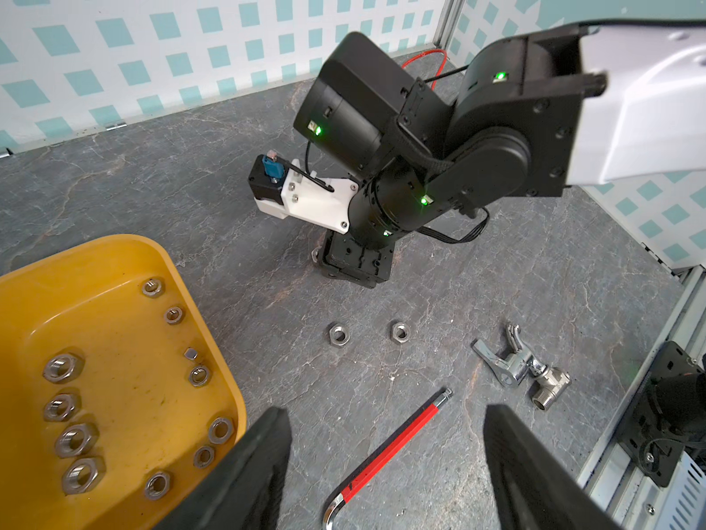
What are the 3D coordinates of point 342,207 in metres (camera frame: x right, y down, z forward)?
(-0.009, -0.053, 0.294)

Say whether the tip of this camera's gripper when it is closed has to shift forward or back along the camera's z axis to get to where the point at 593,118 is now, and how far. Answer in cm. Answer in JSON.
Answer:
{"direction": "forward", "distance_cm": 3.1}

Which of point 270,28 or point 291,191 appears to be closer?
point 291,191

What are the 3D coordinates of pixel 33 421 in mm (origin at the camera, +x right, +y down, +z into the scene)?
(-284, 131, 299)

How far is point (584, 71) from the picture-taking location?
130 millimetres

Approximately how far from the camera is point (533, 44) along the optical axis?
0.154 m

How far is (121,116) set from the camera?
0.488 meters

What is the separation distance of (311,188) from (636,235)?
675mm

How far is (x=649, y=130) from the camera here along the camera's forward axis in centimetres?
12.4

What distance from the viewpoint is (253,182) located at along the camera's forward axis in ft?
0.914

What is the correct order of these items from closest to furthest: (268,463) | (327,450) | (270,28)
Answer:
(268,463) → (327,450) → (270,28)

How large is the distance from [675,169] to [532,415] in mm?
313

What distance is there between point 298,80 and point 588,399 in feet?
2.199

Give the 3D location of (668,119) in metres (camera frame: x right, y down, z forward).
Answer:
(0.144, -0.062, 0.119)

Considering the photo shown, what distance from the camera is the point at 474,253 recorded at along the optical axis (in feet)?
1.451

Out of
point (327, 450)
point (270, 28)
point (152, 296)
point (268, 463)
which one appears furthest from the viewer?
point (270, 28)

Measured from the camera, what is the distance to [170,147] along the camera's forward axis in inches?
18.06

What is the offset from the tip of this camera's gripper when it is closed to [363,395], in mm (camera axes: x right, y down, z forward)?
(4, 91, 245)

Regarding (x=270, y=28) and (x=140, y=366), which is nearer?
(x=140, y=366)

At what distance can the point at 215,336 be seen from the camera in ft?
1.157

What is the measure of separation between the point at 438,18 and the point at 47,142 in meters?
0.775

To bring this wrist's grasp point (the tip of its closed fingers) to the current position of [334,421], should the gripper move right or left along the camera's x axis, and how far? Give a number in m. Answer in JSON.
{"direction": "left", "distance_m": 0.028}

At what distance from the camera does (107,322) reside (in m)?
0.345

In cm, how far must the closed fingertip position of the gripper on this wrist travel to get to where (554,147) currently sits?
15.0

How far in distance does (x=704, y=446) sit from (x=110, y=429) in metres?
0.689

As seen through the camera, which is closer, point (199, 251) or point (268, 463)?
point (268, 463)

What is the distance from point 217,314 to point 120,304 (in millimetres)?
100
